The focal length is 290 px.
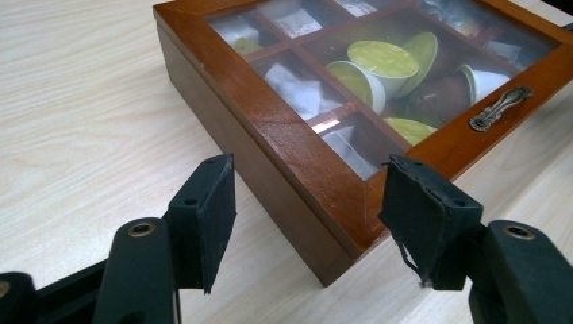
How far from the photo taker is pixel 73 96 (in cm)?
21.4

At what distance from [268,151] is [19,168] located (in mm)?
158

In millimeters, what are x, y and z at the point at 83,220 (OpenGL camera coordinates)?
(-114, -33, -163)

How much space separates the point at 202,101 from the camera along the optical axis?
189 mm

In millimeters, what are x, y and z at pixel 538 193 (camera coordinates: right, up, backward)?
(185, -23, -214)

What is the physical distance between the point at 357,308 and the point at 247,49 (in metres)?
0.164

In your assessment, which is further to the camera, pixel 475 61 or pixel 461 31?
pixel 461 31

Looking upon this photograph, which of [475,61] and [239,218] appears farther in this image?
[475,61]

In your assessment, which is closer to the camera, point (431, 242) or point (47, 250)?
point (431, 242)

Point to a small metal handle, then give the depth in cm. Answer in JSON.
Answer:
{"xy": [497, 107], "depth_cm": 16.3}

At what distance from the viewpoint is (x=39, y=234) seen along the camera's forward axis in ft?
0.514

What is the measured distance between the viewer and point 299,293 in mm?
155

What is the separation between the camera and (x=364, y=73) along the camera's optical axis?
0.614 feet

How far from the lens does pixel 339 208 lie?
4.82 inches

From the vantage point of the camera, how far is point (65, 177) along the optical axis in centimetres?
17.7

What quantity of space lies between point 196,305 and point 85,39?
244 millimetres

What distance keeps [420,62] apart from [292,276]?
165mm

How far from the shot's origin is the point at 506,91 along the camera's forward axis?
6.87 inches
